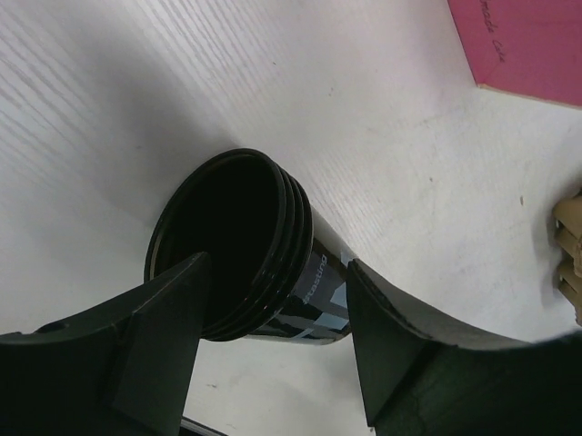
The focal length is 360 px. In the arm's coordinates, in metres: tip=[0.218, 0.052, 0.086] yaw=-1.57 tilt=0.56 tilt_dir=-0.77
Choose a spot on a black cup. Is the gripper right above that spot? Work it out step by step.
Black cup: at (241, 211)
Spot straight below the gripper: (277, 263)
Gap right in the image ≈ -0.004 m
Gap up in the image ≈ 0.008 m
Image right, in the arm's axes = (cos(yaw), sin(yaw)) = (cos(-1.57), sin(-1.57)) = (0.001, -1.000)
Image up, in the arm's axes = (-sin(yaw), cos(yaw)) = (1.000, 0.001)
Move = gap right × image right + gap up × image up = -0.004 × (0.001, -1.000) + 0.008 × (1.000, 0.001) = (0.008, 0.004) m
Target = tip + move = (0.218, 0.052) + (0.008, 0.004) = (0.226, 0.056) m
Length of the move = √(0.008² + 0.004²) = 0.009 m
Lined up (within 0.02 m)? 0.009 < 0.02, so yes
